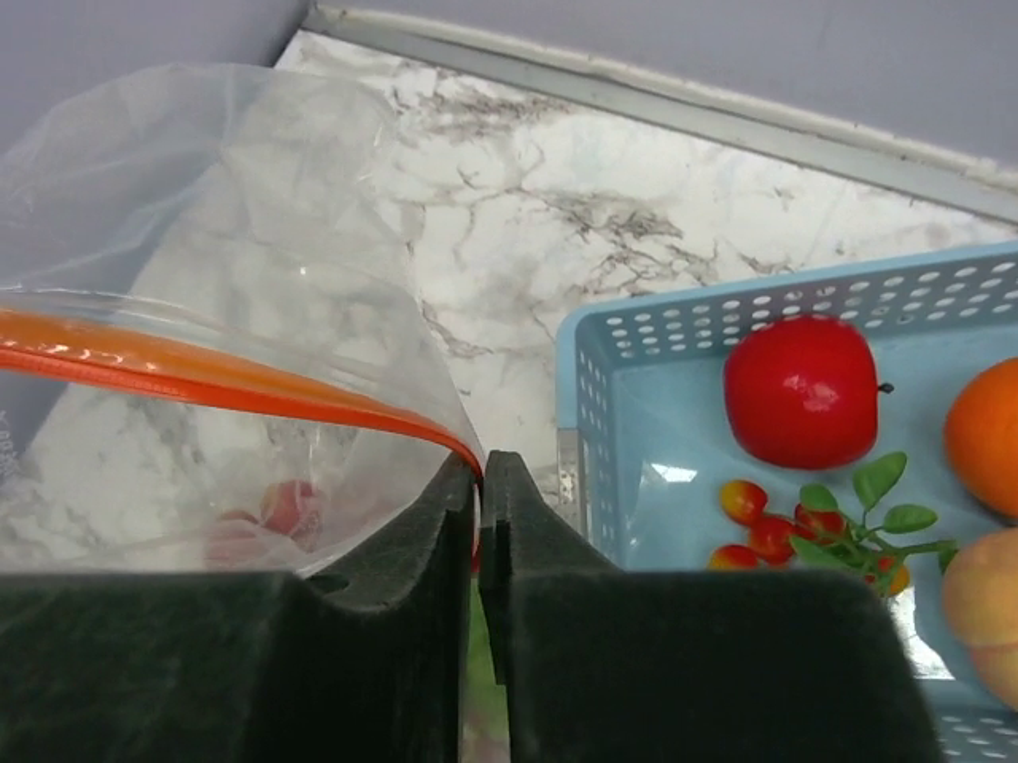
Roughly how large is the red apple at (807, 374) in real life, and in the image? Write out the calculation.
Physical span ≈ 7.5 cm
Edge pixels: (807, 315), (807, 468)
Span in the image = 468 - 315 = 153 px
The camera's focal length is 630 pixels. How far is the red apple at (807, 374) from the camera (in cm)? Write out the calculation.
Depth = focal length · physical span / span in the image = 630 · 7.5 / 153 = 30.9 cm
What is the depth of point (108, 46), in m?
0.503
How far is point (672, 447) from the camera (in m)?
0.372
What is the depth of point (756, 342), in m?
0.313
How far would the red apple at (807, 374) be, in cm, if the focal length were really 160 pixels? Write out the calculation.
Depth = focal length · physical span / span in the image = 160 · 7.5 / 153 = 7.8 cm
